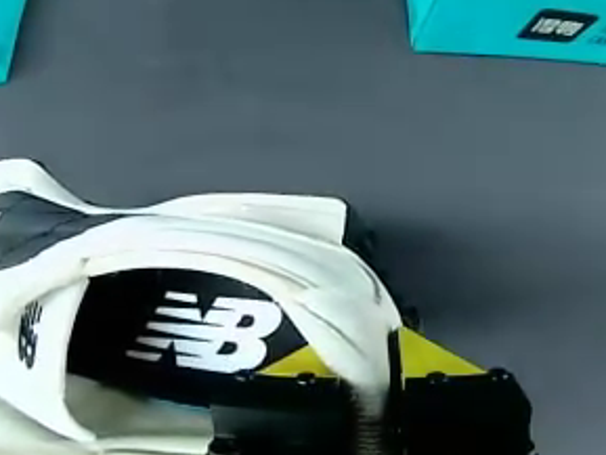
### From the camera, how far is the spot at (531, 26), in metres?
~0.285 metres

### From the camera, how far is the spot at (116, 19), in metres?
~0.371 metres

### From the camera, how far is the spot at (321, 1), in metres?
~0.360 metres

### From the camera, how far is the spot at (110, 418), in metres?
~0.126 metres

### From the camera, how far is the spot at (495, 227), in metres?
~0.351 metres

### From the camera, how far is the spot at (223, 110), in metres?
~0.364 metres

